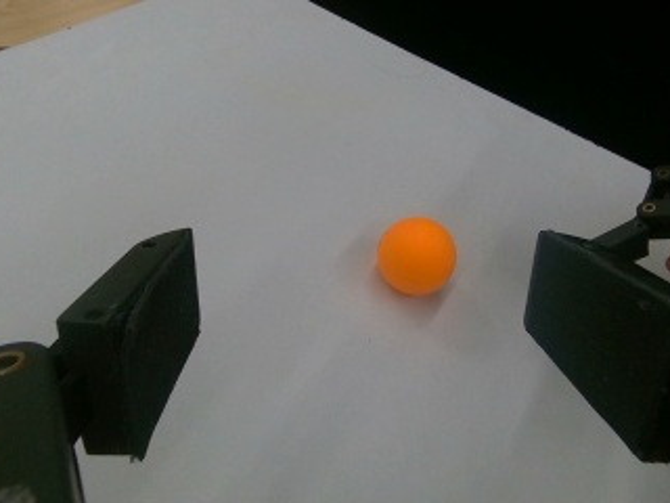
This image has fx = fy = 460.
- the ball range from camera: 21.9 centimeters
- the ball physical width: 3.9 centimeters
